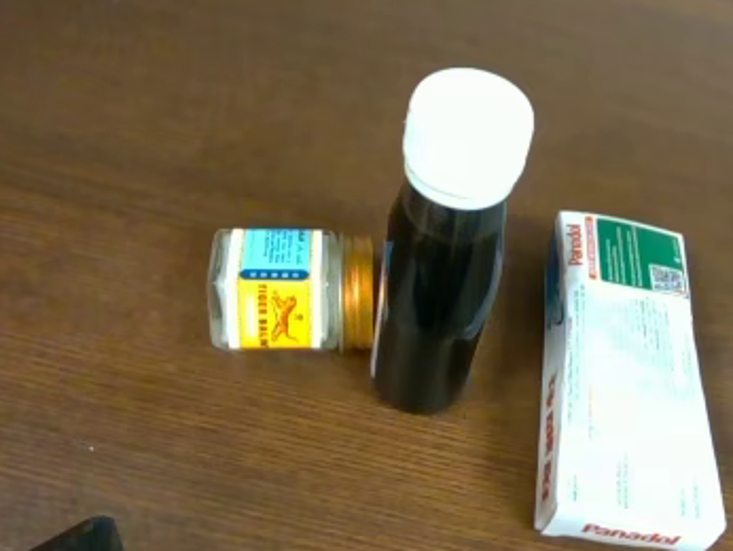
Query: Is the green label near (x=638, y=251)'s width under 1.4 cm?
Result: nope
